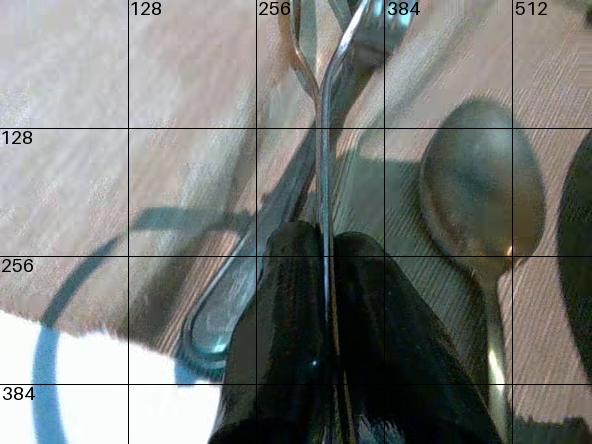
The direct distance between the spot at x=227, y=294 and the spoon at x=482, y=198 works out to 0.083 metres.
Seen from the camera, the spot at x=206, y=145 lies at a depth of 0.138 metres.
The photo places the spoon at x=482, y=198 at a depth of 0.114 metres.
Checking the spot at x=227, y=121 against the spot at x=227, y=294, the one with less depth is the spot at x=227, y=294.
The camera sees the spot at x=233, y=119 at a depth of 0.144 metres.
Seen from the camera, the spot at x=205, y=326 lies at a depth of 0.108 metres.
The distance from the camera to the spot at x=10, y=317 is 0.108 metres.
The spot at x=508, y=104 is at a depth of 0.148 metres.
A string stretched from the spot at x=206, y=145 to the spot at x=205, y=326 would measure 0.066 metres.
